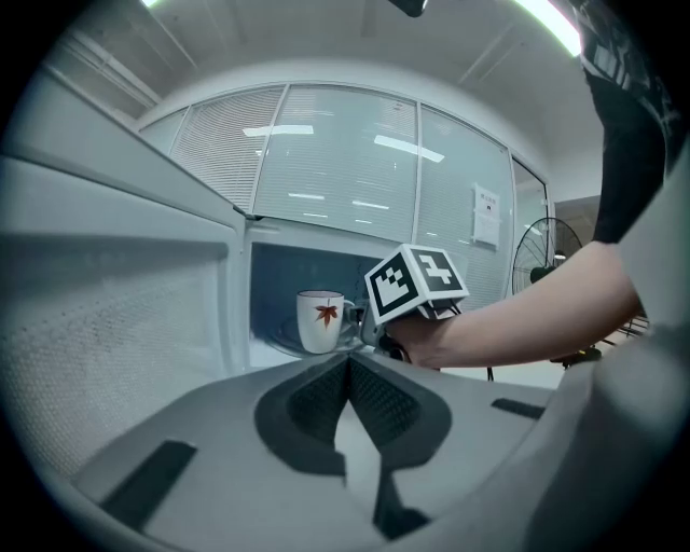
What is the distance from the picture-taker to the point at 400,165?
95.9 centimetres

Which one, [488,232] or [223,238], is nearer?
[223,238]

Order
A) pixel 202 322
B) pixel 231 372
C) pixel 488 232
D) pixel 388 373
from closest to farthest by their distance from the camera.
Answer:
pixel 388 373 → pixel 202 322 → pixel 231 372 → pixel 488 232

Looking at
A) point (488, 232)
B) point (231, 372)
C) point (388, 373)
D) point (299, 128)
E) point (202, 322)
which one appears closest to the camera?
point (388, 373)

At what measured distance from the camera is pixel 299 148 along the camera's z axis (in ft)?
2.990

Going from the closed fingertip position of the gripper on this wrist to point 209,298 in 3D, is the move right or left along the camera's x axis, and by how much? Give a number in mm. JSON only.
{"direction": "left", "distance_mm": 129}

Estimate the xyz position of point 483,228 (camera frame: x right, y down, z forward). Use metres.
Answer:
(1.100, -0.378, 1.049)

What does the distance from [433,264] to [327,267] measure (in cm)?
37.2

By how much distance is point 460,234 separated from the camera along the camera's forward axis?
1044 millimetres

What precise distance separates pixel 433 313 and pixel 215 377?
23.7 cm

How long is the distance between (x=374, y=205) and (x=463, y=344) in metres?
0.995

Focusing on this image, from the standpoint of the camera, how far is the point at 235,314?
160 mm

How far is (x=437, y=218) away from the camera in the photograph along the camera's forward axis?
1.017 meters

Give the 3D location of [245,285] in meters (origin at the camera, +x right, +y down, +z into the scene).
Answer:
(-0.127, 0.013, 0.186)

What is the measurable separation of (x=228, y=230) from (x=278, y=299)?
35.2 centimetres

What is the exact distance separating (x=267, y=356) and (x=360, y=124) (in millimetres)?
1403

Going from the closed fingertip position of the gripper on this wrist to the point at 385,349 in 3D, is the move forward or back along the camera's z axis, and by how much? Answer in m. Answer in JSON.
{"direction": "forward", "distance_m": 0.069}

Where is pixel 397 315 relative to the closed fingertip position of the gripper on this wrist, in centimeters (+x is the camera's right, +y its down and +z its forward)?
(4.1, -1.5, 3.9)

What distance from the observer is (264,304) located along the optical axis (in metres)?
0.423

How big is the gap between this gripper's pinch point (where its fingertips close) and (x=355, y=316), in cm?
12.6

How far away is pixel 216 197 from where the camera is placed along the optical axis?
95 mm

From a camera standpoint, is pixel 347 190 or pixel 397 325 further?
pixel 347 190

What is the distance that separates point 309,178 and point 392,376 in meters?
1.125

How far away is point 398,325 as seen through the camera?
0.181 metres

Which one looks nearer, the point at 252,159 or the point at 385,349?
the point at 385,349

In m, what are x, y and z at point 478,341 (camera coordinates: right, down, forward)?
(0.122, 0.061, 0.120)

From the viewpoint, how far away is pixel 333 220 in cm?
97.7
